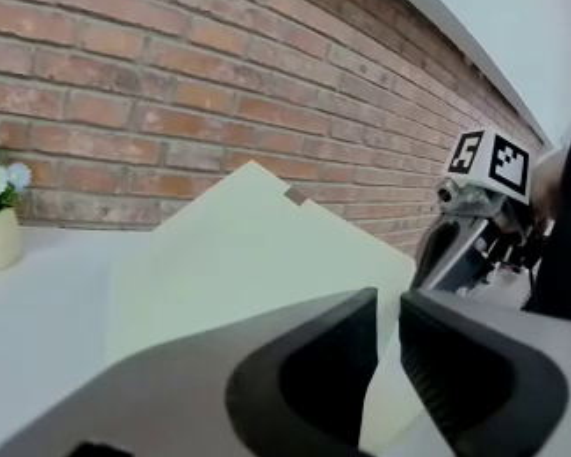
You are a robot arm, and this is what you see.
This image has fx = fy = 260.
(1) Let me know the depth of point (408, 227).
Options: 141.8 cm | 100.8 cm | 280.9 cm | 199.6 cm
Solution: 100.8 cm
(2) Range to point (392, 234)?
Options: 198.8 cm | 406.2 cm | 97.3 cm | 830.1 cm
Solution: 97.3 cm
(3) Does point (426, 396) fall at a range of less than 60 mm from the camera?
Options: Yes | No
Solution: No
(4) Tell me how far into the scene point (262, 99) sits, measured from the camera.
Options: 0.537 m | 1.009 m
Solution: 0.537 m
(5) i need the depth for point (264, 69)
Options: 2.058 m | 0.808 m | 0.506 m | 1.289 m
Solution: 0.506 m
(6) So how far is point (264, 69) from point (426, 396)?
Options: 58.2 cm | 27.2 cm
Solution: 58.2 cm
